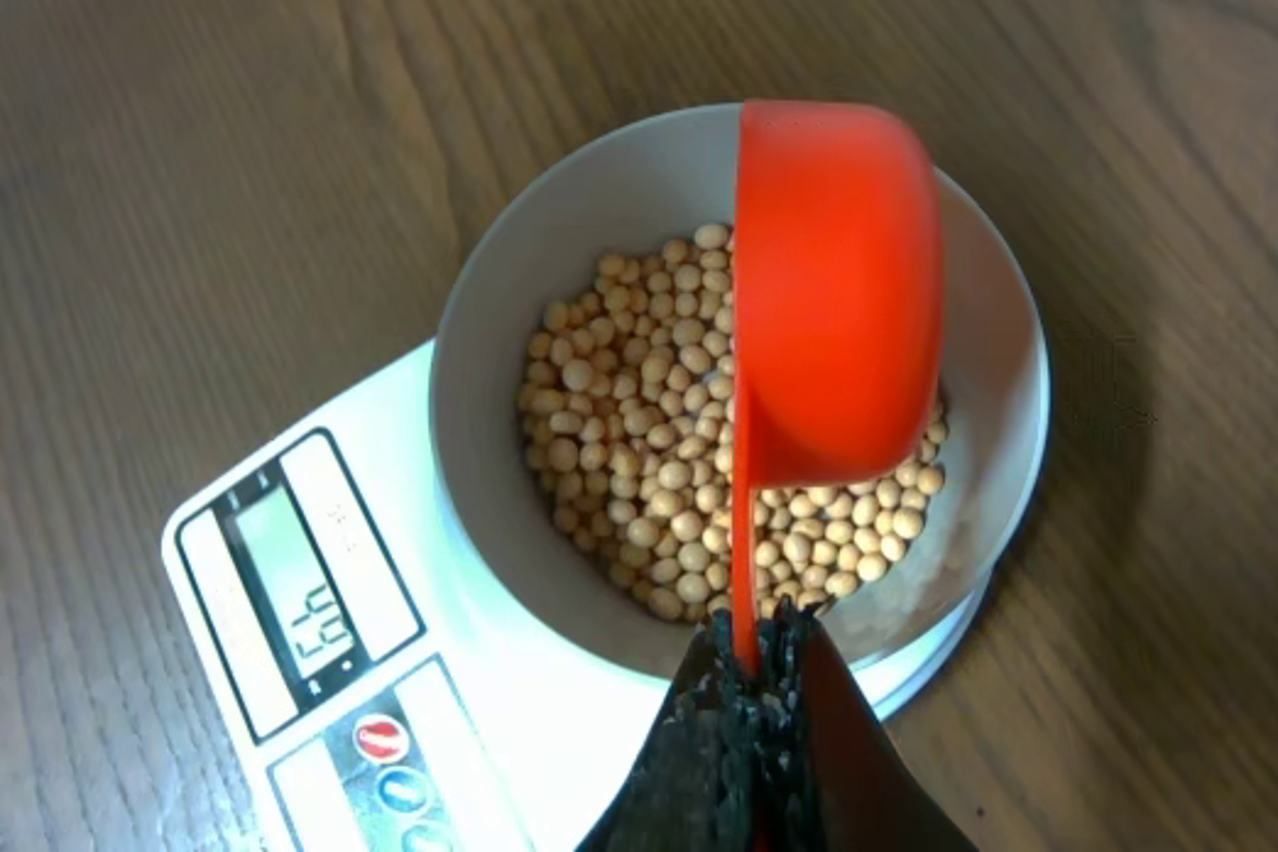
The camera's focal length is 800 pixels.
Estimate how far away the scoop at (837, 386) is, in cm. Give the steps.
True size ~ 2.9 cm
Edges: (736, 385), (934, 387)
Size in the image = sqrt((934 - 736)**2 + (387 - 385)**2) = 198 px
Depth = focal length * true size / size in the image = 800 * 2.9 / 198 = 11.7 cm
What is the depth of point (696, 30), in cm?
27.9
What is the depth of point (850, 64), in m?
0.27
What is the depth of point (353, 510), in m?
0.22
